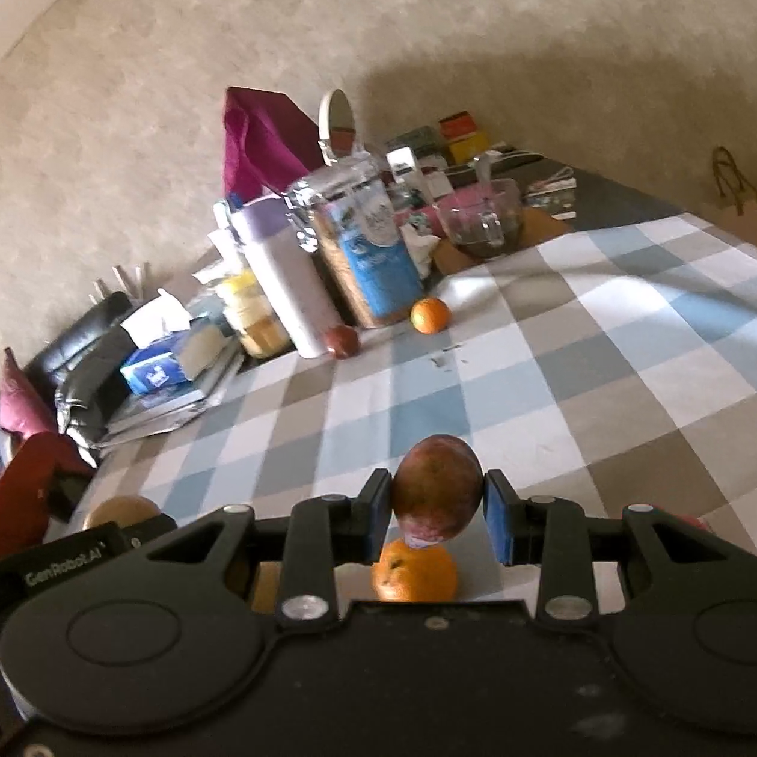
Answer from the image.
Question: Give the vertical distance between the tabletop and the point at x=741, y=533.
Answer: 0.000 meters

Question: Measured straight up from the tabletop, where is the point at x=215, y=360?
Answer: 0.017 meters

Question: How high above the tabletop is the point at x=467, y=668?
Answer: 0.153 meters

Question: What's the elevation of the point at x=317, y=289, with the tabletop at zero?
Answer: 0.068 meters

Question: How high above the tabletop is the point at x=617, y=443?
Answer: 0.000 meters

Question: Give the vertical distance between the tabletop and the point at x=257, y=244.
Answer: 0.146 meters

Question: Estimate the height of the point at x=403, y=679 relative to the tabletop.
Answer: 0.156 meters

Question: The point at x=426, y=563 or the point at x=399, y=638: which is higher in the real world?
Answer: the point at x=399, y=638

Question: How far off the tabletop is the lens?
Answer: 0.206 meters

